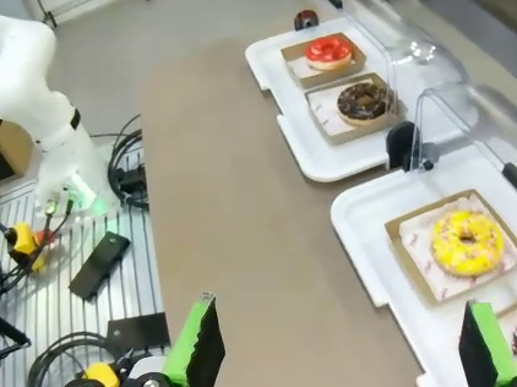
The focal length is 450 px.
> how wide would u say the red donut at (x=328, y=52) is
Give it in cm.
9.0 cm, roughly.
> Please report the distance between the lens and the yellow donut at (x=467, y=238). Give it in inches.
The camera is 21.9 in from the yellow donut at (x=467, y=238).
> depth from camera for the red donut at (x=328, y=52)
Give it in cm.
85.7 cm or so.
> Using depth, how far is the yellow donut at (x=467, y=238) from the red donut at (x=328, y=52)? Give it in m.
My estimate is 0.481 m.
